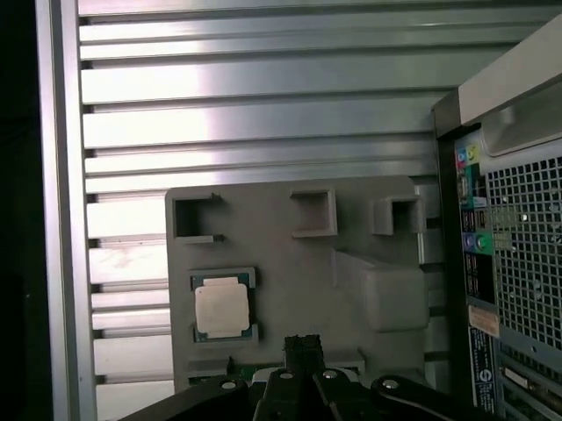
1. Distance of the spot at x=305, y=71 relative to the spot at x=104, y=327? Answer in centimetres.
28.9 cm
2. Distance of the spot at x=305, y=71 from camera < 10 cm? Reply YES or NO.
NO
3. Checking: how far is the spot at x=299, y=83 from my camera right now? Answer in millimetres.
311 mm
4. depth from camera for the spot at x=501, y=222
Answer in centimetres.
24.2 cm
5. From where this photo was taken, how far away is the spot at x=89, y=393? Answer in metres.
0.301 m
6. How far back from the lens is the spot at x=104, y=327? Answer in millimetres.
303 mm
